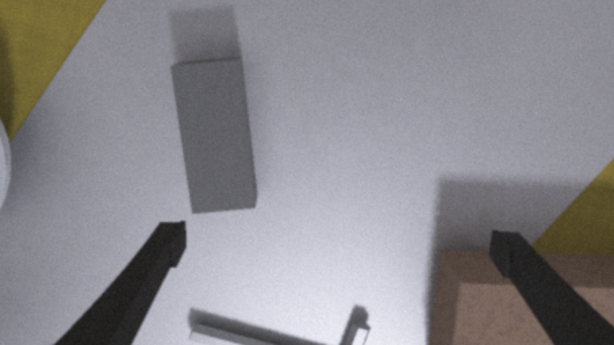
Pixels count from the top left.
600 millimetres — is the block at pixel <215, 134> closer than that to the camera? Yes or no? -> yes
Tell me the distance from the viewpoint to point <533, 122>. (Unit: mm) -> roughly 258 millimetres
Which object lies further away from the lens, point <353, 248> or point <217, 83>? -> point <353, 248>
